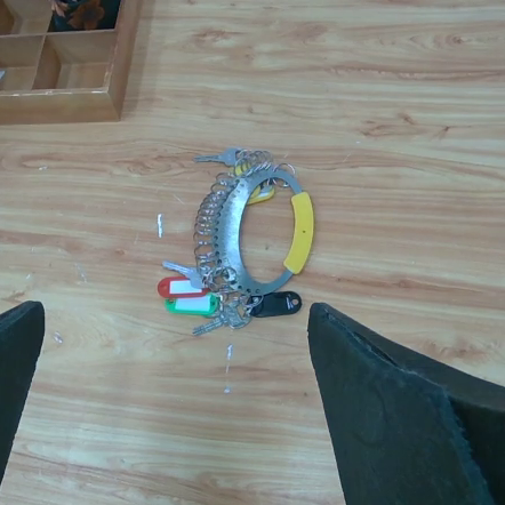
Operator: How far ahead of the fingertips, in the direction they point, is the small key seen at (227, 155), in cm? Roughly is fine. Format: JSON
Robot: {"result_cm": 30}
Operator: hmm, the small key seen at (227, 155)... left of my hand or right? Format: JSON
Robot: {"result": "right"}
